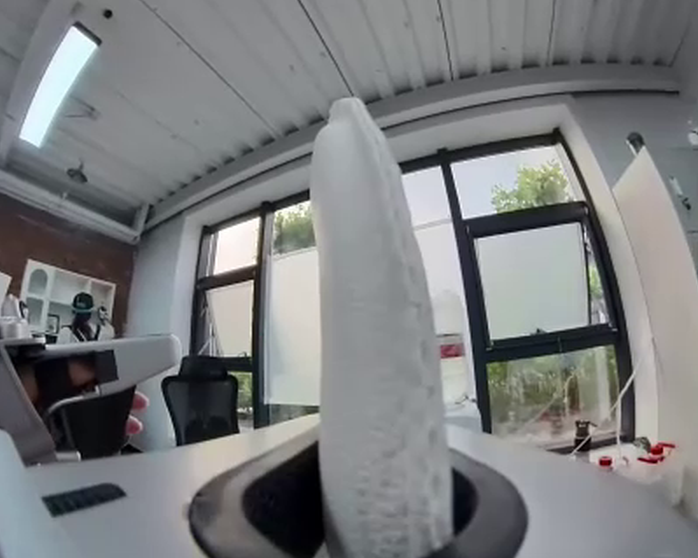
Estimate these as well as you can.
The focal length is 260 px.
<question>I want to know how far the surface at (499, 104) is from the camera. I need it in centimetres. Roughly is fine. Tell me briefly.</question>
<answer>The distance between the lens and the surface at (499, 104) is 146 centimetres.</answer>
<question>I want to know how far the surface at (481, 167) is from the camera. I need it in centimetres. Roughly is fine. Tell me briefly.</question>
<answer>The distance between the lens and the surface at (481, 167) is 178 centimetres.</answer>
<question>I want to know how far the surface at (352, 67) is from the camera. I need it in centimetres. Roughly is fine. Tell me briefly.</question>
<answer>The distance between the lens and the surface at (352, 67) is 149 centimetres.</answer>
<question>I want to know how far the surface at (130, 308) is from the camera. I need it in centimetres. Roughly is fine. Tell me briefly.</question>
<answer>The distance between the lens and the surface at (130, 308) is 272 centimetres.</answer>
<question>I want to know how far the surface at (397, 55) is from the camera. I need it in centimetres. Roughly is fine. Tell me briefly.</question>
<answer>The distance between the lens and the surface at (397, 55) is 139 centimetres.</answer>
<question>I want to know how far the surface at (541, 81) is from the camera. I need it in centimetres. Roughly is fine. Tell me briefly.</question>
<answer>The distance between the lens and the surface at (541, 81) is 126 centimetres.</answer>
